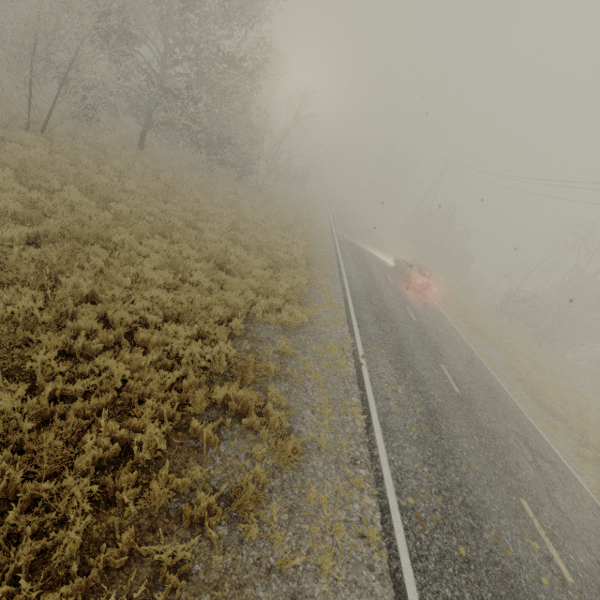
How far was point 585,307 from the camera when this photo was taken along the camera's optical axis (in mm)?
23391

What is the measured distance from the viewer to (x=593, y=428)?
12.7 metres

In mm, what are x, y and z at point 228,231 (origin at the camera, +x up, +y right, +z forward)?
(3241, -3373, 14109)

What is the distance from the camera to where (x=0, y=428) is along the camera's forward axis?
3881 mm

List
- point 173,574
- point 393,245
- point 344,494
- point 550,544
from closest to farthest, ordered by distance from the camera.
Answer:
1. point 173,574
2. point 344,494
3. point 550,544
4. point 393,245

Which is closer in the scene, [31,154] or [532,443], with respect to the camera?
[532,443]

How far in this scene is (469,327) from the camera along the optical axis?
62.3ft

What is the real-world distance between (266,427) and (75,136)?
692 inches

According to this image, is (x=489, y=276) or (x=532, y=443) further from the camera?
(x=489, y=276)

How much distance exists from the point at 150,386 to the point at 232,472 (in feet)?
6.61

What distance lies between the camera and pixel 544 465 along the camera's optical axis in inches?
340

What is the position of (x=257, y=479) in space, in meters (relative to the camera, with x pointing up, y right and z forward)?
(-2.88, -0.68, 4.81)

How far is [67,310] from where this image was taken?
602cm

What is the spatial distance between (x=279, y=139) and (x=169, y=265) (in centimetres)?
1989

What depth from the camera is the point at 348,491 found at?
17.6 ft

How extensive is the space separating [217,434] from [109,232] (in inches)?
291

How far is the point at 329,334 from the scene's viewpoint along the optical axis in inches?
397

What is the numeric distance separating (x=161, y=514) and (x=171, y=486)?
34cm

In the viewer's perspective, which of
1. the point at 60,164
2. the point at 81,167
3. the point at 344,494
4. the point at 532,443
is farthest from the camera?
the point at 81,167

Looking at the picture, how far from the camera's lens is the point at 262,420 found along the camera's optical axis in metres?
5.66

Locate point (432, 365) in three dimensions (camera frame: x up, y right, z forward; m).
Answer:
(-2.39, 4.86, 10.99)

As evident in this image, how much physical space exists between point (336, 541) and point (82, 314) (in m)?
6.24

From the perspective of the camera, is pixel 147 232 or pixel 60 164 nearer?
pixel 147 232
